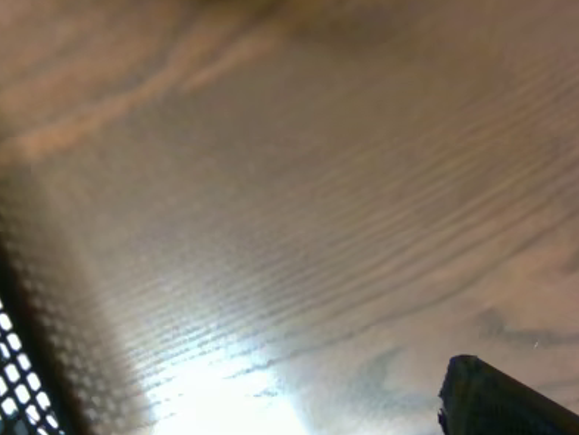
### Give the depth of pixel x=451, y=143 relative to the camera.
about 27.1 cm

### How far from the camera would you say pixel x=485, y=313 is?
about 28.4 cm

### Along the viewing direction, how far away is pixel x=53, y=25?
about 24.6 cm

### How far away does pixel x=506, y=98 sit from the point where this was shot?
about 27.0 cm

